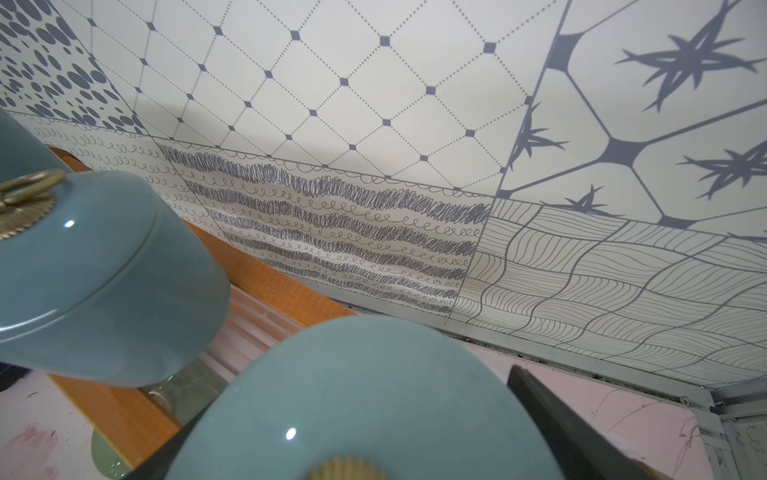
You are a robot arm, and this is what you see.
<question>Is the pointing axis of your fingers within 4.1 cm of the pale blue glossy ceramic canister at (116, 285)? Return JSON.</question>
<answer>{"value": false}</answer>
